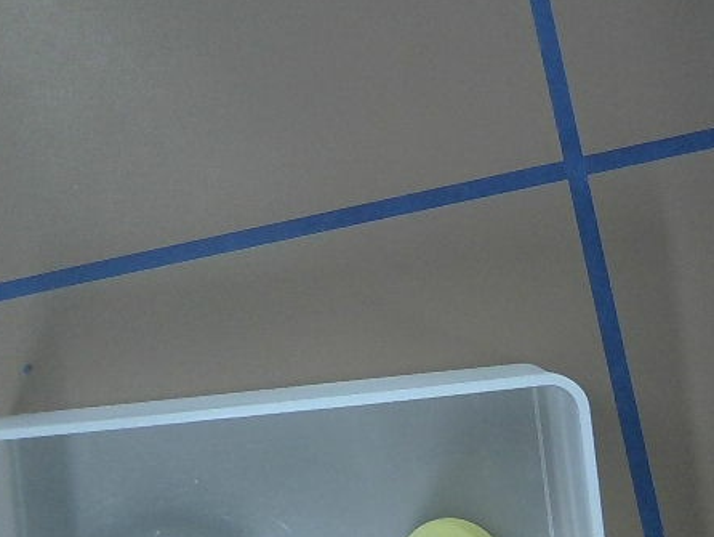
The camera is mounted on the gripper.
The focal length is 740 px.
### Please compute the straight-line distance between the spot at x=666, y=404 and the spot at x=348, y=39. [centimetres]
approximately 25.1 centimetres

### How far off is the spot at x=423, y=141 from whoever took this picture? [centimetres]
approximately 38.9 centimetres

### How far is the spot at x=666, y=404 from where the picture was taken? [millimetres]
approximately 367 millimetres

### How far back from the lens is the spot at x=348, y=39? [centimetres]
approximately 39.6 centimetres

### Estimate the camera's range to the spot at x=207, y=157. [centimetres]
approximately 41.1 centimetres

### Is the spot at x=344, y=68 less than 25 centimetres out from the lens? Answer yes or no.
no

